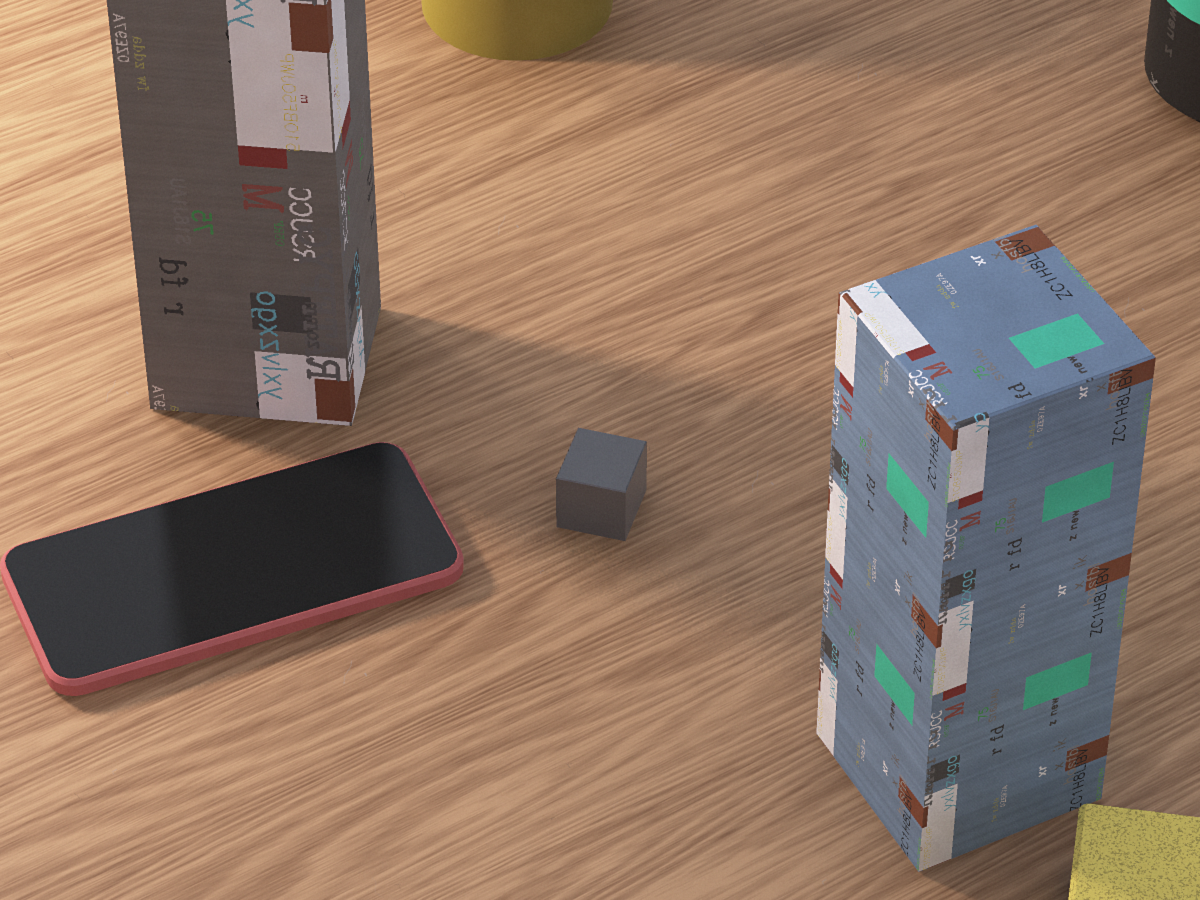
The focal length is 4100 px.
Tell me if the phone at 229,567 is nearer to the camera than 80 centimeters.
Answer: No.
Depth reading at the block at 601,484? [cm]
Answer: Approx. 144 centimeters.
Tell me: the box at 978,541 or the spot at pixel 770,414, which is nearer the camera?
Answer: The box at 978,541.
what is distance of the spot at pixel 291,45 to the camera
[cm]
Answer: Approx. 138 centimeters.
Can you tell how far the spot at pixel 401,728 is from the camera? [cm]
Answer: Approx. 139 centimeters.
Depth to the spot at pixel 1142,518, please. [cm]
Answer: Approx. 146 centimeters.
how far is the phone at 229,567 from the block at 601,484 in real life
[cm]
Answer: Approx. 13 centimeters.
